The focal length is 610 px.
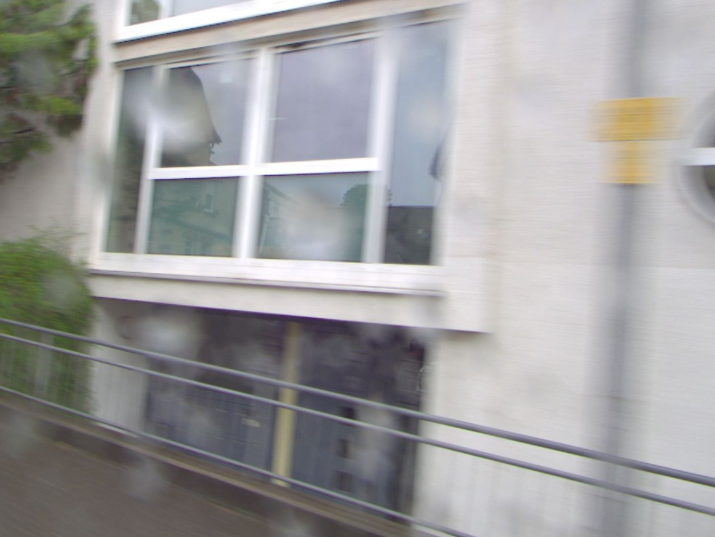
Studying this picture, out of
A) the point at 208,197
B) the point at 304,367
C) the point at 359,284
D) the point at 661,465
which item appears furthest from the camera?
the point at 304,367

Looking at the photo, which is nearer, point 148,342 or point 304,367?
point 304,367

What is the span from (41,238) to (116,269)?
0.93m

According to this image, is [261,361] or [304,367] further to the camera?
[261,361]

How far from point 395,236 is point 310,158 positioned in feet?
4.04

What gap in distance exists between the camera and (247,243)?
6.38 m

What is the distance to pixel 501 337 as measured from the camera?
5.40m

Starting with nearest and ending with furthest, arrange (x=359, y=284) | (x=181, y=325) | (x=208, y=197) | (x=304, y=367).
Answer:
1. (x=359, y=284)
2. (x=208, y=197)
3. (x=304, y=367)
4. (x=181, y=325)

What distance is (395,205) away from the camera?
579 cm

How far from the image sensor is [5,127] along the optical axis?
23.4 ft

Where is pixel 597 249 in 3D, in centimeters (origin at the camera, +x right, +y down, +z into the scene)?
(191, -14, 523)

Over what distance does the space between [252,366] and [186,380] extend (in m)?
1.39

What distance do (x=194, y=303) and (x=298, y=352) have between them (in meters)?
1.45

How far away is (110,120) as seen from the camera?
725 centimetres

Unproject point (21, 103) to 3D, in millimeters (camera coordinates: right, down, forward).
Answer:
(-4034, -1920, 6902)

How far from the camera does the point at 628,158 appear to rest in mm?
3154

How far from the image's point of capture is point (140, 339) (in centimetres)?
779

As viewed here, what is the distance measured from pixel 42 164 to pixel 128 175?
1.53 meters

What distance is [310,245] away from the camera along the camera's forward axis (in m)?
6.14

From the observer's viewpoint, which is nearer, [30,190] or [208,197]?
[208,197]

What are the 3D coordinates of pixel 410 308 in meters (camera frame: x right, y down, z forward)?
(0.46, 0.34, 5.55)

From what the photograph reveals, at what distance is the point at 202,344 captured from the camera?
362 inches

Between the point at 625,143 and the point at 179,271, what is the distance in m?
4.80
